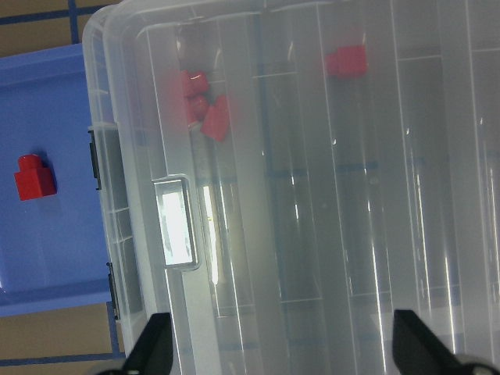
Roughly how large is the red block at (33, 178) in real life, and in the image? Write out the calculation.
Real span ≈ 6.1 cm
Opposite edges: (28, 154), (38, 198)
Span in pixels = sqrt((38 - 28)^2 + (198 - 154)^2) = 45 px
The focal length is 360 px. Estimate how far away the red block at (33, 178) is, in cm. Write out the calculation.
Distance = focal length * real span / span in pixels = 360 * 6.1 / 45 = 48.8 cm
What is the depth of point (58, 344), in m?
0.511
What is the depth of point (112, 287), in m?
0.309
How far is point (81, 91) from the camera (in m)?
0.480
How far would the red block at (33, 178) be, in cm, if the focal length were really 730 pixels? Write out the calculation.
Distance = focal length * real span / span in pixels = 730 * 6.1 / 45 = 99.0 cm
